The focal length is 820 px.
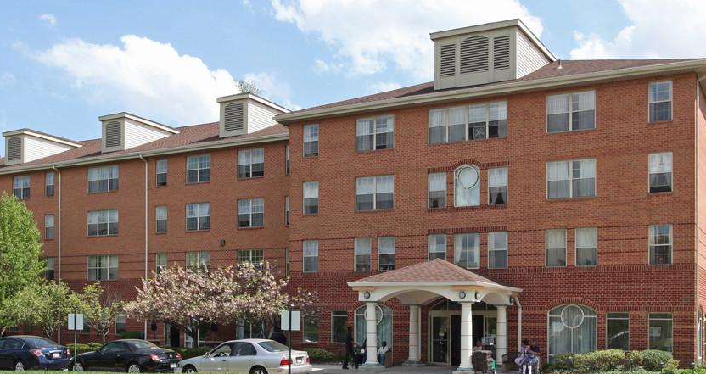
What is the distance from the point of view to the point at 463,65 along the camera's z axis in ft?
122

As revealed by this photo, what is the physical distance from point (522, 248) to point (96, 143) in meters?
32.1

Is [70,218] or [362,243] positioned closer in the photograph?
[362,243]

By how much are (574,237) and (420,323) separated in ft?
25.6

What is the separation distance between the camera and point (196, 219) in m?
45.2

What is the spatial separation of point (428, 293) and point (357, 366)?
4448 millimetres

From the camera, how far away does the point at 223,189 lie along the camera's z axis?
4458cm

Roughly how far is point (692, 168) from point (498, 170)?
7.56 meters

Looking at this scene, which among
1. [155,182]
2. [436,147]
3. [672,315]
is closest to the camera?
[672,315]

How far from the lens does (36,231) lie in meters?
47.2

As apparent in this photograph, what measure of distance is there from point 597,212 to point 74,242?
103ft

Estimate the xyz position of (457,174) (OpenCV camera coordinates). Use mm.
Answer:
(4552, -544, 35788)

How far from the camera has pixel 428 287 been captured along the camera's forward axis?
3114cm

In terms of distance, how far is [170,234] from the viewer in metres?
45.8

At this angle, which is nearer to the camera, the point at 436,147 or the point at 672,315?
the point at 672,315

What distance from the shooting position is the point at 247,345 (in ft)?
88.6

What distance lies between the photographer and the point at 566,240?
109 ft

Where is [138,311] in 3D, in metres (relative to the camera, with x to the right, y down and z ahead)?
(-10.69, 6.22, 40.19)

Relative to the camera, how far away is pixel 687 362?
30283 mm

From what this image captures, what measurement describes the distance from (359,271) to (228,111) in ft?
45.9

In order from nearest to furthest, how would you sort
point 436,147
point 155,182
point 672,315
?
point 672,315
point 436,147
point 155,182

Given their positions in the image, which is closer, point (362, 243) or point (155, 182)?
point (362, 243)

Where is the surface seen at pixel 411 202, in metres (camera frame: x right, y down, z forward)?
(2.63, 0.69, 36.64)
